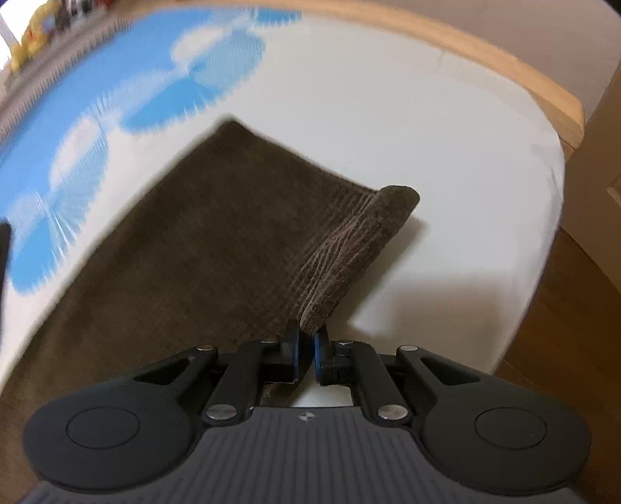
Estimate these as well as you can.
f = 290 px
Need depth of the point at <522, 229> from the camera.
19.0 cm
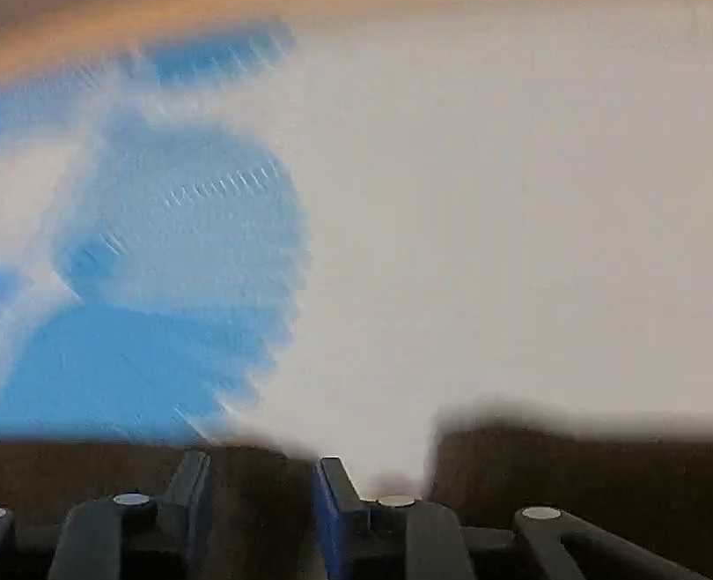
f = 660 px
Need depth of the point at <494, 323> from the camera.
24.0 cm
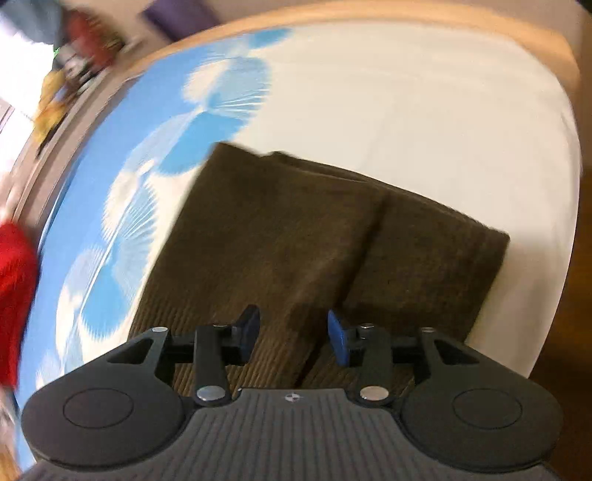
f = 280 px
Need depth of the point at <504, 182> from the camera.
17.3 cm
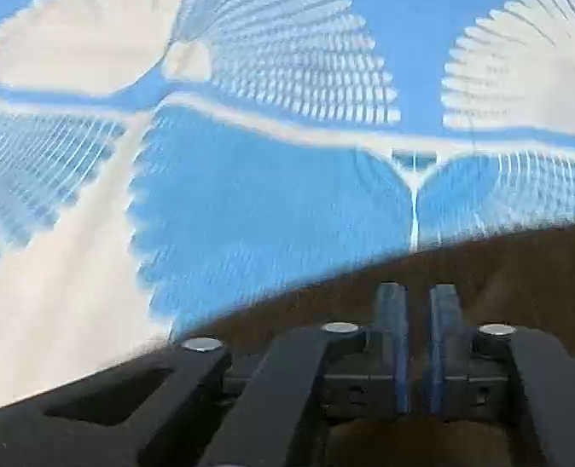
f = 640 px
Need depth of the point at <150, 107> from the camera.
32.7 cm
